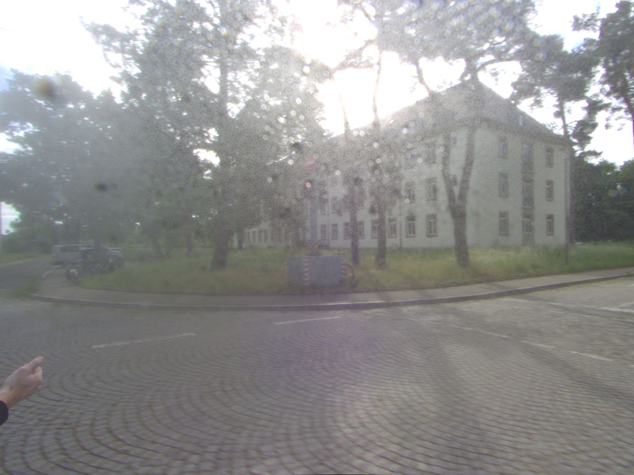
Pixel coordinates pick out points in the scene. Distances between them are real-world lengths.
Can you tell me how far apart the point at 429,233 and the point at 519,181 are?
32.9ft

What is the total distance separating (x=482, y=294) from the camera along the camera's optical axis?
434 inches

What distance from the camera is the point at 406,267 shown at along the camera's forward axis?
63.3 ft

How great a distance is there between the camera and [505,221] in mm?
36257

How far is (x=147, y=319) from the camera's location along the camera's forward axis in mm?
8595

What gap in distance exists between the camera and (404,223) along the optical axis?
4161 centimetres

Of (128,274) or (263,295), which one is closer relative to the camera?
(263,295)

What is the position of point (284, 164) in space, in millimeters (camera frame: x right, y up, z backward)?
(-1680, 3732, -20752)

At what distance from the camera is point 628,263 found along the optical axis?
1974 cm

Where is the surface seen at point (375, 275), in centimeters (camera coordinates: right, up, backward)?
(223, -139, -1458)

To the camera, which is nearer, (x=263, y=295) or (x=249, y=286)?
(x=263, y=295)

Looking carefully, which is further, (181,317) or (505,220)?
(505,220)

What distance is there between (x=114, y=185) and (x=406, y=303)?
31.7 ft

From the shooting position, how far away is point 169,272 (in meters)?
15.8

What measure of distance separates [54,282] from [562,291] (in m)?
20.7

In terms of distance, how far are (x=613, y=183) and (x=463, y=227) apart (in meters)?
75.9

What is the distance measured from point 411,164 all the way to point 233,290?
32869mm

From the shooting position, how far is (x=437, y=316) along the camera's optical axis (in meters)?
8.06

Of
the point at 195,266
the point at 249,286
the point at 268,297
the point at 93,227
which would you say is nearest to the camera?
the point at 268,297

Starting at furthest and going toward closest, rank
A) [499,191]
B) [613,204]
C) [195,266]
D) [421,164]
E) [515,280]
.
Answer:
[613,204] → [421,164] → [499,191] → [195,266] → [515,280]

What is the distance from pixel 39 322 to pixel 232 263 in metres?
12.3

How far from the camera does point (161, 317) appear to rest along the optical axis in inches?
352

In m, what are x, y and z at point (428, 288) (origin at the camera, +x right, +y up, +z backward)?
(3.59, -1.57, -12.24)
